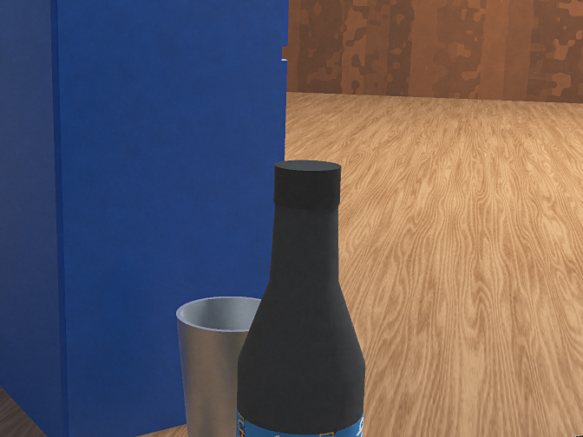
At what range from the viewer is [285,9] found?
66.5 cm

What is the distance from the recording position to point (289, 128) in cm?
245.7

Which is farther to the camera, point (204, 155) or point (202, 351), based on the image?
point (204, 155)

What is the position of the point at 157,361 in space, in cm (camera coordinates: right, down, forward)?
(-9.5, 10.2, 64.9)

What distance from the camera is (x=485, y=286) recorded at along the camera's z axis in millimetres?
1049

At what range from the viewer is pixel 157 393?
0.654 metres

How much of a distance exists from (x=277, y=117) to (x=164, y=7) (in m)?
0.120

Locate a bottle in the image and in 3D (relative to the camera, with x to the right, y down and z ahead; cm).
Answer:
[302,320], at (0.5, 4.5, 40.4)

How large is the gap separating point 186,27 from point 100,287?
0.184 m

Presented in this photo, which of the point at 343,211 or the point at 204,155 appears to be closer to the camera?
the point at 204,155

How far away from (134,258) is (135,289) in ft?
0.071

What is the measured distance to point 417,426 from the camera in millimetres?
684

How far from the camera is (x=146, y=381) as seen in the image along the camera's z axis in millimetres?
647

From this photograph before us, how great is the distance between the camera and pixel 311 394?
40.2 centimetres

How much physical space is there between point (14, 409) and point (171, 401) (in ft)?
0.414

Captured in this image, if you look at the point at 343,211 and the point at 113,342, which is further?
the point at 343,211

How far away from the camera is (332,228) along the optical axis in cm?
40.7

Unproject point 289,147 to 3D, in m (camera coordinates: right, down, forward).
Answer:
(-0.005, -0.162, 2.102)
